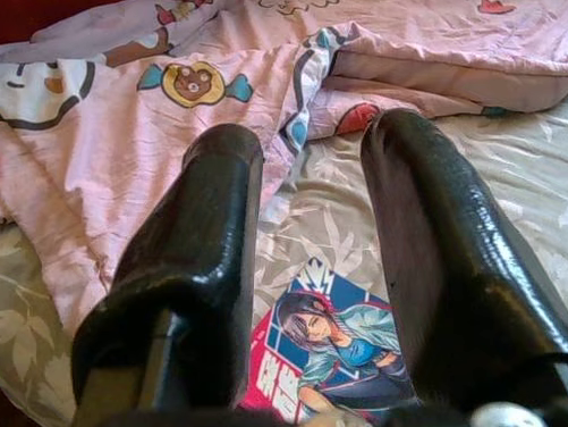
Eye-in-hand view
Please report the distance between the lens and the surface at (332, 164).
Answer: Approximately 55.7 cm.
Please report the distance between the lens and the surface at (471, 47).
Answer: Approximately 69.2 cm.
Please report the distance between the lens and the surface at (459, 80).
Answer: Approximately 59.1 cm.
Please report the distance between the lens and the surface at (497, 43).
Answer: Approximately 69.5 cm.
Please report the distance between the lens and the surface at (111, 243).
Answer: Approximately 44.0 cm.
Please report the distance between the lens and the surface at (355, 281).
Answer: Approximately 44.9 cm.
